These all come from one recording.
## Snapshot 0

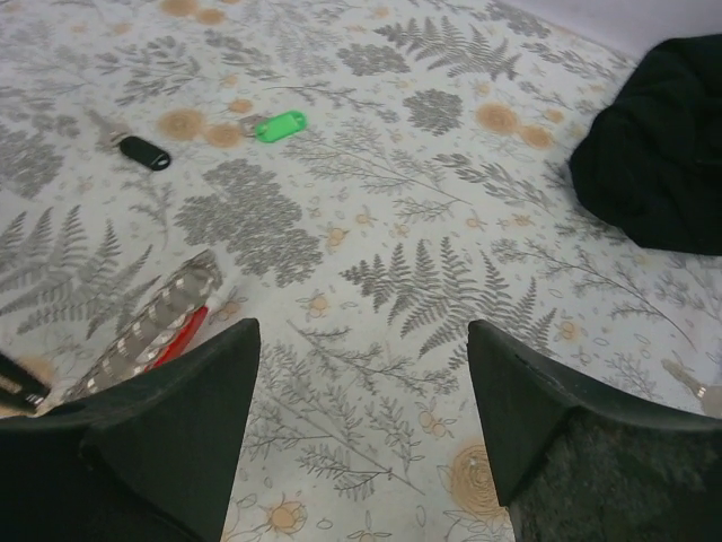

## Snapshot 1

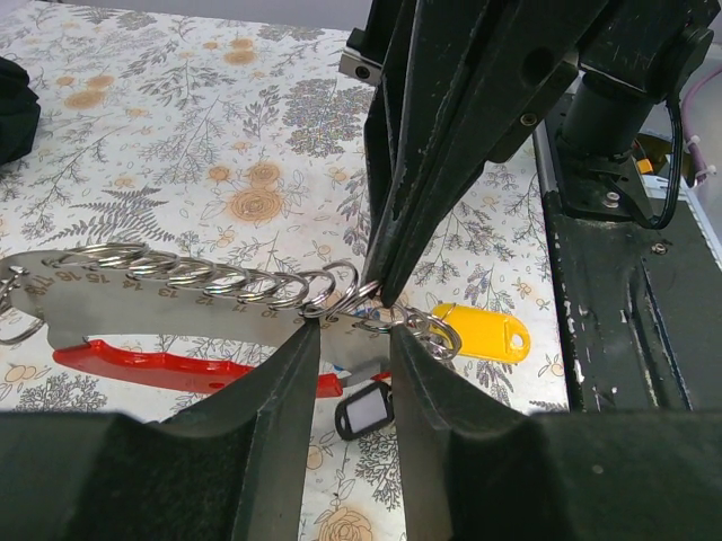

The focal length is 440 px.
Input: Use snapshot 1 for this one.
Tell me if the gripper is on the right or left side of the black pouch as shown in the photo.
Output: right
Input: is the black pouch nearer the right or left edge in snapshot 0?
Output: right
